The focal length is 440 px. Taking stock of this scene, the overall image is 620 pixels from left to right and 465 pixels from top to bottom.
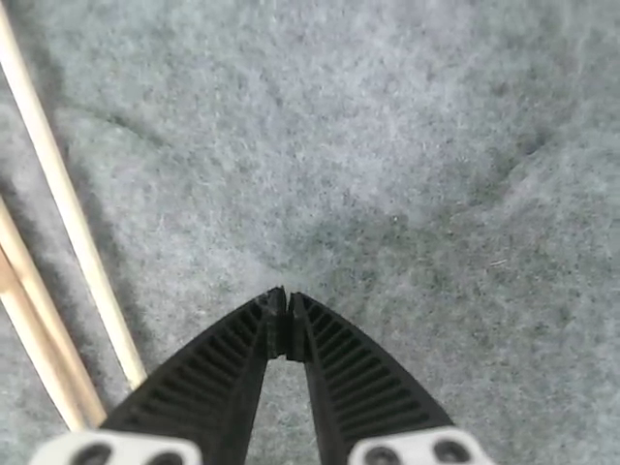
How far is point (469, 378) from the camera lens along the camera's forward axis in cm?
15.0

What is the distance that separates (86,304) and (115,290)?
0.010 metres

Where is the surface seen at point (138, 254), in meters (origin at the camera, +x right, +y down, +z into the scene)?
(-0.058, 0.007, 0.139)

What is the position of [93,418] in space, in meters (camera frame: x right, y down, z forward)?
(-0.074, 0.061, 0.144)

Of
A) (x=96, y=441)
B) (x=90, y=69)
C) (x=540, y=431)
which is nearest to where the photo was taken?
(x=96, y=441)

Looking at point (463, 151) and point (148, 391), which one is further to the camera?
point (463, 151)

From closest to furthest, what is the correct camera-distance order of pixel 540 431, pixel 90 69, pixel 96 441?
pixel 96 441 < pixel 90 69 < pixel 540 431

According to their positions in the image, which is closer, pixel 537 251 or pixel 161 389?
pixel 161 389

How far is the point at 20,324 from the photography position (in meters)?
0.134

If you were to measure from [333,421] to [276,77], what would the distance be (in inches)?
3.93

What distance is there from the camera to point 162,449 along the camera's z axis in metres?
0.071

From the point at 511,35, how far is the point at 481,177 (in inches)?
1.77

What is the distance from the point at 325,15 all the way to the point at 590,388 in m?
0.153

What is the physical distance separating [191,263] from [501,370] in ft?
0.361

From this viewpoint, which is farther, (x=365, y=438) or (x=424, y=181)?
(x=424, y=181)

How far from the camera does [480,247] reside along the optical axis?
0.471 feet

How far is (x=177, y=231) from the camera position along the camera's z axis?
0.455 ft

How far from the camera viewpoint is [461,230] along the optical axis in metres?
0.142

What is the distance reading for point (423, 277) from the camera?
14.4 centimetres

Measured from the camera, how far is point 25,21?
0.423ft

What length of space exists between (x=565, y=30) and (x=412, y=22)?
0.049 m

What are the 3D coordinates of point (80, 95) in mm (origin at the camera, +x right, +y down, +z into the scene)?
(-72, -42, 132)

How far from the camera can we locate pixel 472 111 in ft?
0.458
